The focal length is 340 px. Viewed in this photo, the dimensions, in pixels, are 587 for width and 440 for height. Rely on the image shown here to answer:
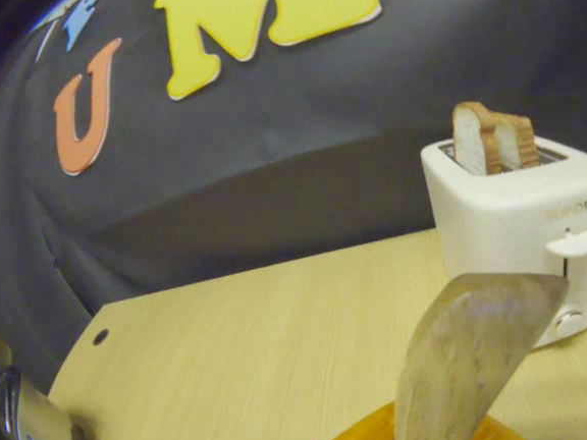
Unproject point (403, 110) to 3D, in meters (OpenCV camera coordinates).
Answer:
(0.119, -0.154, 0.375)

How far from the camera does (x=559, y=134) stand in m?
0.32

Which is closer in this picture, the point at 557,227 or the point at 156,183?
the point at 557,227

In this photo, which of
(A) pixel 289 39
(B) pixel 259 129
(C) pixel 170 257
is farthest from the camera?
(C) pixel 170 257

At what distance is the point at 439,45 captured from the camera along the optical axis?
0.32 metres

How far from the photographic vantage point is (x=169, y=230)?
630 millimetres

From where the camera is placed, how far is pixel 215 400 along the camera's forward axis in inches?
12.04

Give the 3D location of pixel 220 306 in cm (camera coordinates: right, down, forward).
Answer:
(-12.1, 14.2, 50.6)

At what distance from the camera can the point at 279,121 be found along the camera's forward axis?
0.45 m

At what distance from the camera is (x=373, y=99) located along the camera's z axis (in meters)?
0.38

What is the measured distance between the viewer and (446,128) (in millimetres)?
365

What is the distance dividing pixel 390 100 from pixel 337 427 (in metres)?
0.39

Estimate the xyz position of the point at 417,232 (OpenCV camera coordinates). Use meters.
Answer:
(0.181, 0.019, 0.469)

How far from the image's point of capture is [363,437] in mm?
89

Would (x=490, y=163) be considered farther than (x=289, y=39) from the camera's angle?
No

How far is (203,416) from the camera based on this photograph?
0.29 metres

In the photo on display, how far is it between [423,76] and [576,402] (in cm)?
40.1

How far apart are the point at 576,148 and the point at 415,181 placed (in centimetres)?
23.1

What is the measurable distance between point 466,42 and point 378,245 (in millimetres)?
339

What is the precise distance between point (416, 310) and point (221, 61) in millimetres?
471

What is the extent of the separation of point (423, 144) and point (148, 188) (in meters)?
0.49

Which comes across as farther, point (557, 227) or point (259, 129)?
point (259, 129)

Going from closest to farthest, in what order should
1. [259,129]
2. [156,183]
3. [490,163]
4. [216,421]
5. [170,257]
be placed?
1. [490,163]
2. [216,421]
3. [259,129]
4. [156,183]
5. [170,257]
